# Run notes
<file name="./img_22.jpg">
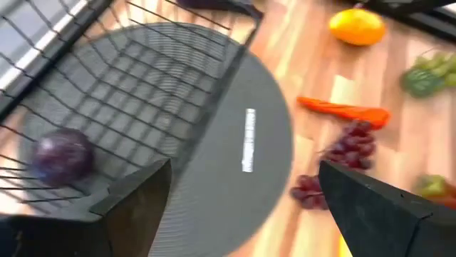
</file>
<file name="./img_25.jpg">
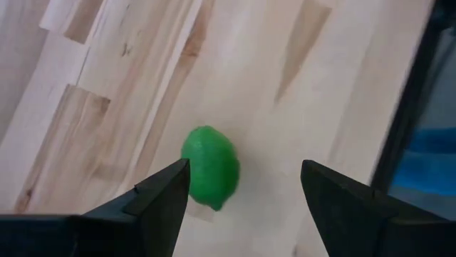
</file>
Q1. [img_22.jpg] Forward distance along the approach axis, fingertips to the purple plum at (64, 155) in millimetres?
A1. 128

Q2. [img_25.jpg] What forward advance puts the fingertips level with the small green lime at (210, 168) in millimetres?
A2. 54

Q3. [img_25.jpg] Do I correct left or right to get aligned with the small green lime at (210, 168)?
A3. left

